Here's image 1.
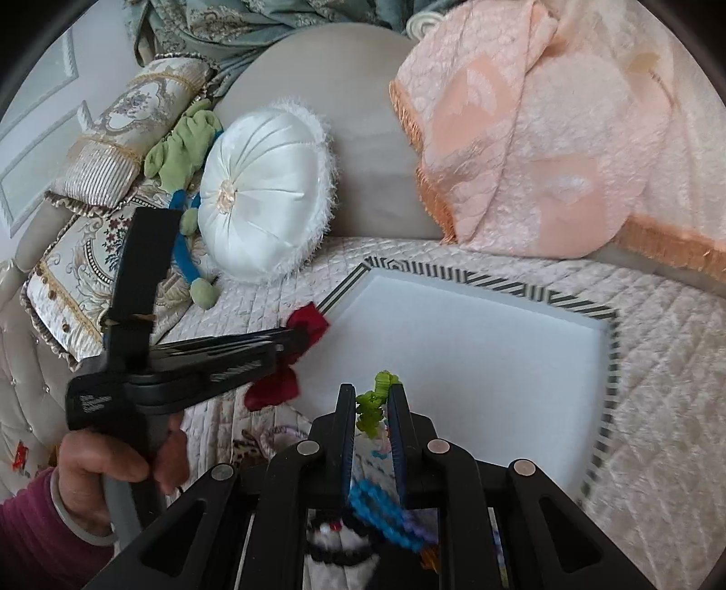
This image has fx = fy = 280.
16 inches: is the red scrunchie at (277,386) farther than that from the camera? nope
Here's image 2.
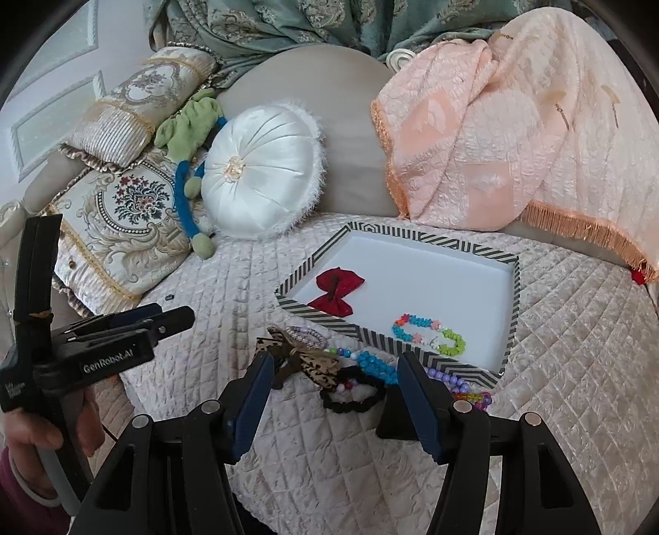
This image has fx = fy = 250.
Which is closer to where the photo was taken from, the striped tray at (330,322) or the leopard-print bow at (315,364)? the leopard-print bow
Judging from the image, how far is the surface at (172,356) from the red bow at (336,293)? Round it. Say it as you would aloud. twelve inches
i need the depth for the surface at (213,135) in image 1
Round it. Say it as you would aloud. twenty-three inches
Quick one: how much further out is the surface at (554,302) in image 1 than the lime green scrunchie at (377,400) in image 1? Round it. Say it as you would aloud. five inches
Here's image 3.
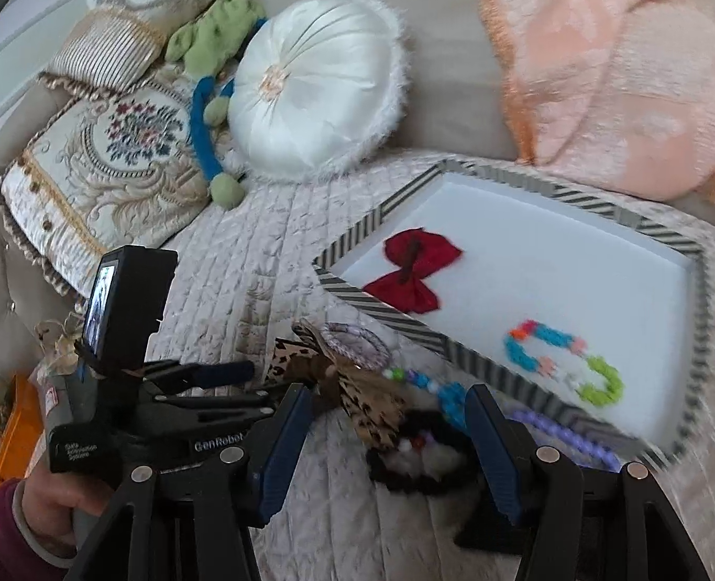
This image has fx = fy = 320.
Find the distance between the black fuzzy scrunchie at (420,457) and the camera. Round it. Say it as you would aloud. seven inches
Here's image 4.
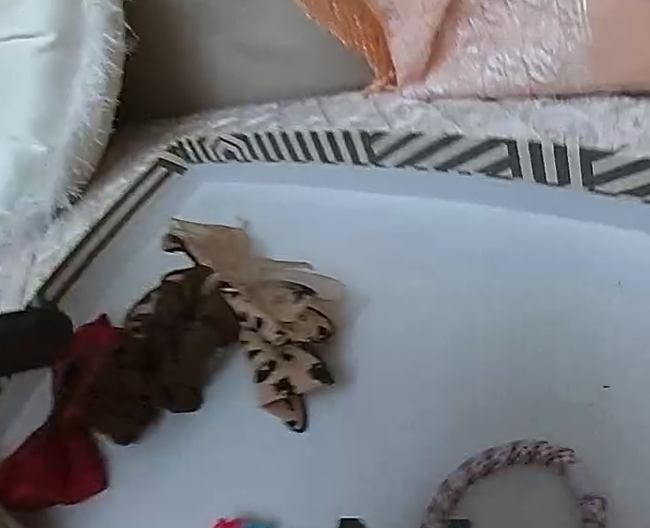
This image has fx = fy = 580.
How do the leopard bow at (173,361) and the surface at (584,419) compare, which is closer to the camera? the surface at (584,419)
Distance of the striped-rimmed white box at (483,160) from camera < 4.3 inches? nope
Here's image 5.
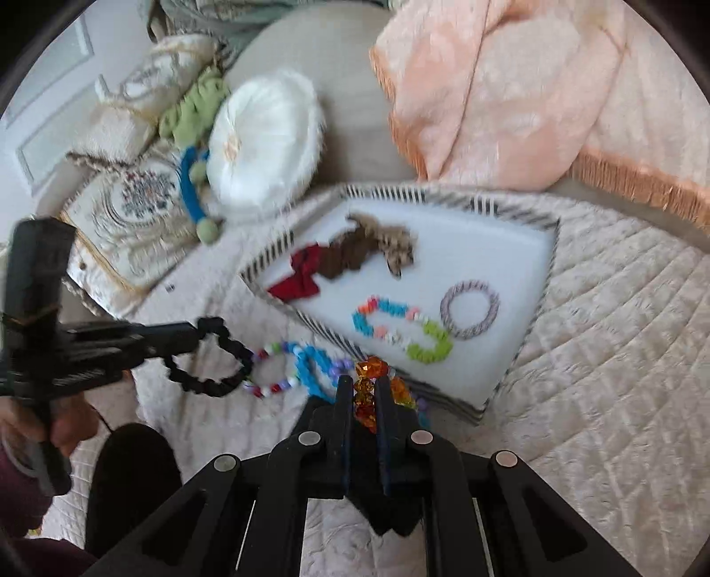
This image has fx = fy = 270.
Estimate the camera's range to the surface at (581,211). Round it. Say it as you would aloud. ten inches
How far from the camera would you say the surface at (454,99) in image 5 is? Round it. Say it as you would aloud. twelve inches
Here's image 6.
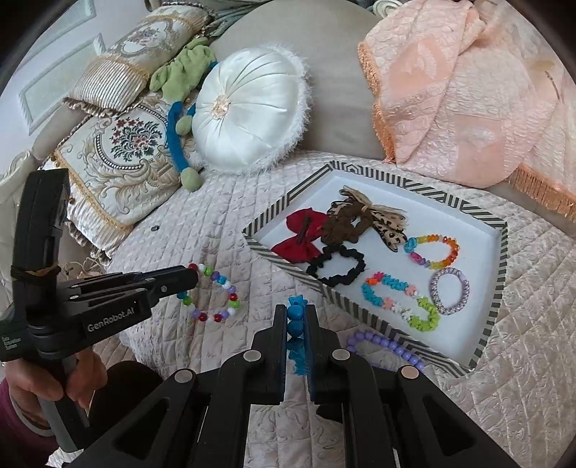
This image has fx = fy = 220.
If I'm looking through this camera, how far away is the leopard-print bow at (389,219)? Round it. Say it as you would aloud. ten inches
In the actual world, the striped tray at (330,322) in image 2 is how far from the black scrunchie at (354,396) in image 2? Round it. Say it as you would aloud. four inches
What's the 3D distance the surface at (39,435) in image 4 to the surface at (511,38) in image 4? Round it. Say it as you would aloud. thirteen inches
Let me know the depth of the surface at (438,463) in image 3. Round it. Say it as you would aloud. seven inches
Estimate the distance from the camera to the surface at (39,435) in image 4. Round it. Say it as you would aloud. nine inches
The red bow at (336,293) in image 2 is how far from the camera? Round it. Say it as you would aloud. fifteen inches
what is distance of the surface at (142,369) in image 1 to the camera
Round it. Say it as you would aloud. four inches
